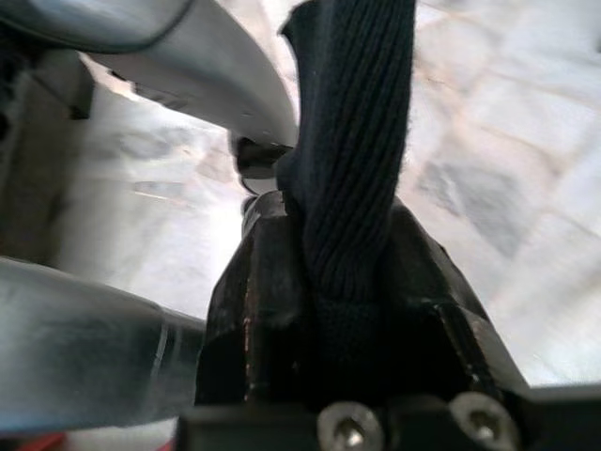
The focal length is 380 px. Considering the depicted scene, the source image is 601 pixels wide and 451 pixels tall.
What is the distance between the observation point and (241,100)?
1.078ft

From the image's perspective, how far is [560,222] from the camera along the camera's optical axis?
2.431 feet

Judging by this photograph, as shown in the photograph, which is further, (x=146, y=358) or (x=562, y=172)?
(x=562, y=172)

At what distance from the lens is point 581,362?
664mm

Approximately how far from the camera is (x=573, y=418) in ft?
0.184

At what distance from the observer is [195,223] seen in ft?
2.835

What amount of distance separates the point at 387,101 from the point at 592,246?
0.853m

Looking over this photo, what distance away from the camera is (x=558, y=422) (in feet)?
0.183

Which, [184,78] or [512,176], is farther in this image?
[512,176]

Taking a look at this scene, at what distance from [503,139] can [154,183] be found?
0.803 meters

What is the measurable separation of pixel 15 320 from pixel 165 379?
90mm

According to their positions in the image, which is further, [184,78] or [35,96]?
[35,96]

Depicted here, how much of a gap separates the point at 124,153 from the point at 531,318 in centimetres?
97.3

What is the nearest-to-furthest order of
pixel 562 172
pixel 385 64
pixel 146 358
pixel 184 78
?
1. pixel 385 64
2. pixel 146 358
3. pixel 184 78
4. pixel 562 172

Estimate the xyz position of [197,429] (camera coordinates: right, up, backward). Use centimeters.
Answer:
(-1.5, -3.0, -5.4)

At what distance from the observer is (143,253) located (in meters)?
0.861

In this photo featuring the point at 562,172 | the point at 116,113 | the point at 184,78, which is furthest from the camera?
the point at 116,113

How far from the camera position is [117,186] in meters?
0.921

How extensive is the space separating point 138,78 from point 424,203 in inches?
25.52

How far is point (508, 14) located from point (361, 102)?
1.079 meters

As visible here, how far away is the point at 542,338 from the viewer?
68.5 centimetres

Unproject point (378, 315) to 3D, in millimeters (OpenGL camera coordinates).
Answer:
(12, -15, -61)

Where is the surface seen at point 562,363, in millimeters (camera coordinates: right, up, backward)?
(463, -257, -669)
